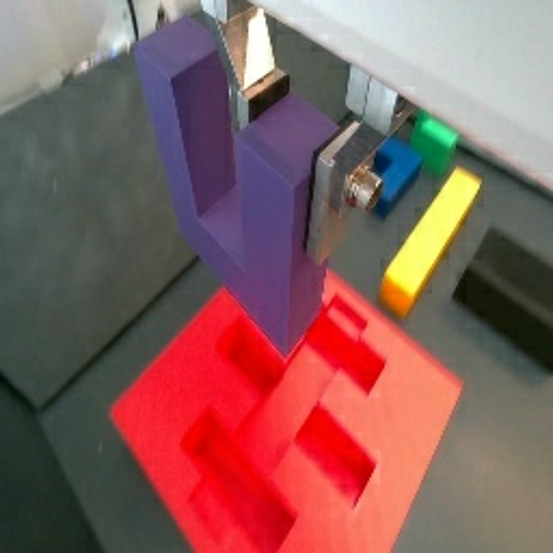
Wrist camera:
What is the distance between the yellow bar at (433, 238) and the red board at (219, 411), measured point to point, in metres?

0.303 metres

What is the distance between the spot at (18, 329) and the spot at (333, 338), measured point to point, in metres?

0.328 metres

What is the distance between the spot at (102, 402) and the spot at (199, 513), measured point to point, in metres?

0.159 metres

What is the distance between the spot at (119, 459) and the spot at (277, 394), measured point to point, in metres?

0.166 metres

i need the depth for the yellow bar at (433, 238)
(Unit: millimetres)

420 millimetres

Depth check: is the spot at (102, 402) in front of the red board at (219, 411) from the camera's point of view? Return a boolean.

False

